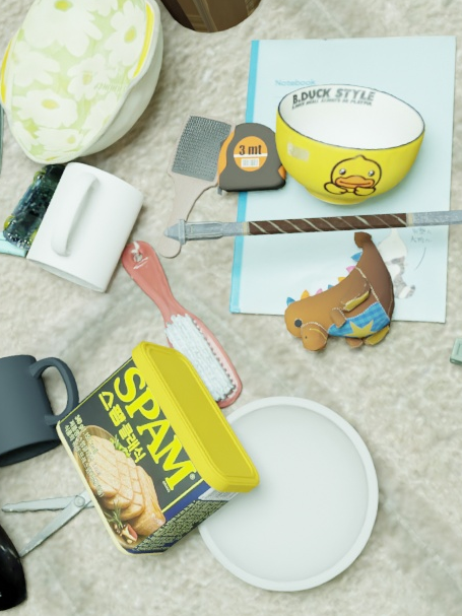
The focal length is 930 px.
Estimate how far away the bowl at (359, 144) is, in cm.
75.4
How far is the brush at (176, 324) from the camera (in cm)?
80.1
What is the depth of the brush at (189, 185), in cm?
82.9
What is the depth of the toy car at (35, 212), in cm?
85.0
